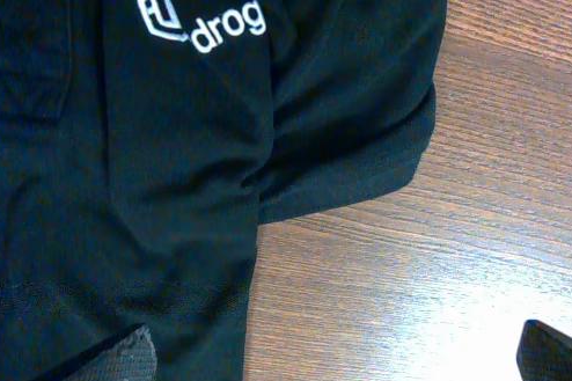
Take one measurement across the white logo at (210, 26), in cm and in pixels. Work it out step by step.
Actual size ≈ 4.5 cm
Edge pixels: (146, 26), (265, 26)
Size in the image = 265 - 146 = 119 px
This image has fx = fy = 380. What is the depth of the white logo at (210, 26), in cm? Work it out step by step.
Distance from the camera = focal length · actual size / size in the image = 380 · 4.5 / 119 = 14.4 cm
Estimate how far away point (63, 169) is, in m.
0.152
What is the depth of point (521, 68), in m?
0.178
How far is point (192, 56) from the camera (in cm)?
14.4
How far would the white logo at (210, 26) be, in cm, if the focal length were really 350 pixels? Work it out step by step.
Distance from the camera = focal length · actual size / size in the image = 350 · 4.5 / 119 = 13.2 cm
